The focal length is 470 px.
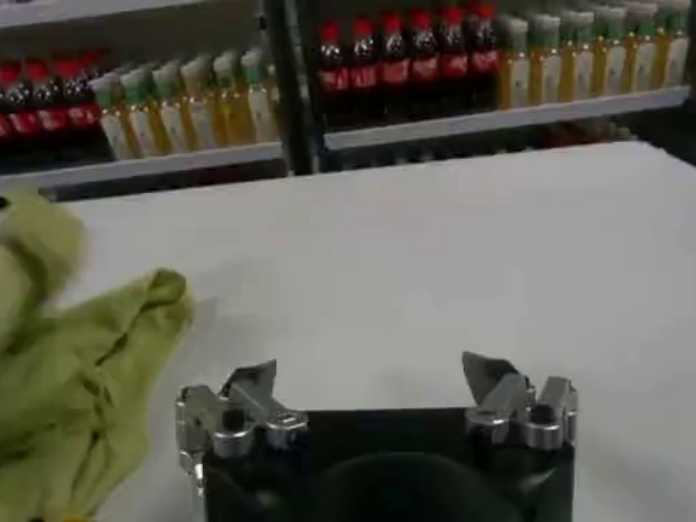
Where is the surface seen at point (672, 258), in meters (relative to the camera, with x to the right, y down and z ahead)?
(0.266, -0.002, 0.374)

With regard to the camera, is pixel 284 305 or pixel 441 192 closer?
pixel 284 305

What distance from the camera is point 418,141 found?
135.6 centimetres

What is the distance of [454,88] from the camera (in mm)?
1135

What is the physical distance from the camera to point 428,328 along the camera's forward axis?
0.34 metres

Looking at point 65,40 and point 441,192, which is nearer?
point 441,192

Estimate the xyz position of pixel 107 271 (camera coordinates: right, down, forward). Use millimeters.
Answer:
(-247, 11, 487)

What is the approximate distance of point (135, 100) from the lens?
1.14 meters

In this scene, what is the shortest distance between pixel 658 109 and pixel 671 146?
0.10m

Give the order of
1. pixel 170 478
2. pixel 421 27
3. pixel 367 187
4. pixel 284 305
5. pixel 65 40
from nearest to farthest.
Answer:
pixel 170 478, pixel 284 305, pixel 367 187, pixel 421 27, pixel 65 40

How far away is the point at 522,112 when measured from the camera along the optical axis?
1.12 metres

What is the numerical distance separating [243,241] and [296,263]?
3.56 inches

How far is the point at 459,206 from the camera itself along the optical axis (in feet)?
1.71

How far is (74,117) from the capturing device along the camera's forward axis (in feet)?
3.78

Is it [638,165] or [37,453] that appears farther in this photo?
[638,165]

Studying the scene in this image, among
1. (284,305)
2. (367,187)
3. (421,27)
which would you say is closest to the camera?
(284,305)

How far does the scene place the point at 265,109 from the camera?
1.15 metres

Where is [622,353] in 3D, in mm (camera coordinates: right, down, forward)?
(173, 58, 288)

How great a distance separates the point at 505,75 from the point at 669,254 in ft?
2.83

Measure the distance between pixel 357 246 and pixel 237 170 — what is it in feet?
3.21

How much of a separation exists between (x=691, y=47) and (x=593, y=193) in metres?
0.90

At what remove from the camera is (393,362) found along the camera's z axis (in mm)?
309

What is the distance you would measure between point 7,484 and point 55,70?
1177 millimetres
